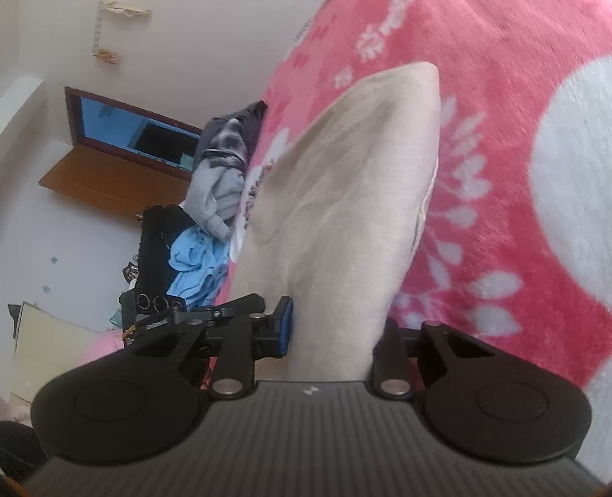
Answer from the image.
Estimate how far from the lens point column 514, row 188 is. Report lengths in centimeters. 10.5
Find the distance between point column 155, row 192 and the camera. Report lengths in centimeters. 282.0
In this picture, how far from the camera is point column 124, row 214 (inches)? 101.7
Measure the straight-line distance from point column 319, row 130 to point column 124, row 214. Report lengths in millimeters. 3123
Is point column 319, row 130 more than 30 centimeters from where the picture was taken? no
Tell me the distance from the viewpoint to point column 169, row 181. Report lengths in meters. 2.990
